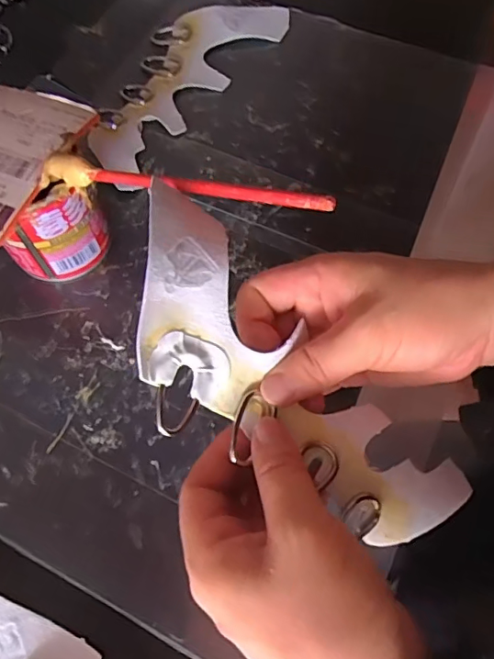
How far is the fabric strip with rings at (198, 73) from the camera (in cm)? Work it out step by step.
Edges: (104, 168), (274, 7)
Real size parallel to the image plane ≈ 17.9 cm
Apparent size = √((274 − 104)² + (168 − 7)²) = 234 px
Focal length ≈ 520 px
Depth = focal length × real size ÷ apparent size = 520 × 17.9 ÷ 234 = 39.8 cm
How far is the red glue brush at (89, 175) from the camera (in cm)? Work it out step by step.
Edges: (42, 171), (332, 197)
Real size parallel to the image plane ≈ 13.3 cm
Apparent size = √((332 − 42)² + (197 − 171)²) = 291 px
Depth = focal length × real size ÷ apparent size = 520 × 13.3 ÷ 291 = 23.8 cm
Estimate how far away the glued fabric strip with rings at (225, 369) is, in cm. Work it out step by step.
Edges: (145, 282), (472, 494)
Real size parallel to the image plane ≈ 17.4 cm
Apparent size = √((472 − 145)² + (494 − 282)²) = 390 px
Depth = focal length × real size ÷ apparent size = 520 × 17.4 ÷ 390 = 23.2 cm
